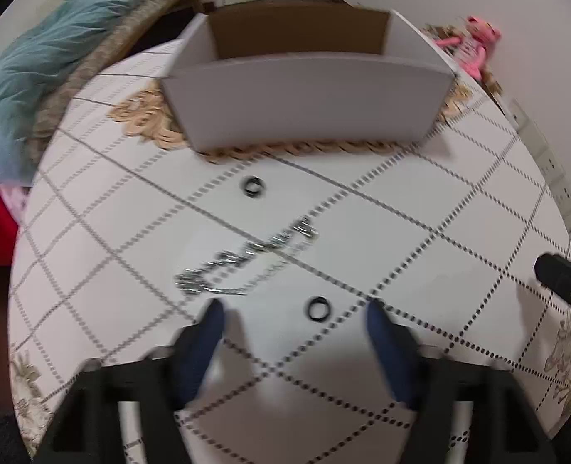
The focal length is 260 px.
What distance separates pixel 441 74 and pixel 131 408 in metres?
0.268

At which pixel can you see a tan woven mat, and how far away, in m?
[143,118], 0.200 m

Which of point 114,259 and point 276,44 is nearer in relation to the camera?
point 114,259

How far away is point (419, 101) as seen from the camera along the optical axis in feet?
0.426

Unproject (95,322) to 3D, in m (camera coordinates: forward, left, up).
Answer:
(0.126, 0.126, -0.059)

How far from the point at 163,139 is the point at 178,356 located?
0.174 meters

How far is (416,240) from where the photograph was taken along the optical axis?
13.9 cm

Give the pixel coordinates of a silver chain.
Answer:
(247, 260)

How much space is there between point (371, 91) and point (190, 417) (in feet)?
0.690

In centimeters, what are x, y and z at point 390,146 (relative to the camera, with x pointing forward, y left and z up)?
(16.8, -7.7, 6.3)

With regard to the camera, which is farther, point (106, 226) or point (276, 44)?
point (276, 44)

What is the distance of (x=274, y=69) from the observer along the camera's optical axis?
0.113 m

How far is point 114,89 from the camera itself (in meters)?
0.237

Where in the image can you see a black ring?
(318, 308)

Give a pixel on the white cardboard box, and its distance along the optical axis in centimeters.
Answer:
(305, 102), 13.6 centimeters

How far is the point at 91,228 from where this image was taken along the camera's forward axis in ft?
0.505

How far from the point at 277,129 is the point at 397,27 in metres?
0.151

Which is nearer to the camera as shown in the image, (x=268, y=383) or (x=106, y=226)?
(x=268, y=383)

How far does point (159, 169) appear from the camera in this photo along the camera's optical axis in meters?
0.170

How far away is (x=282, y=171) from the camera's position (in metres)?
0.162

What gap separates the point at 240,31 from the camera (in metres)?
0.177
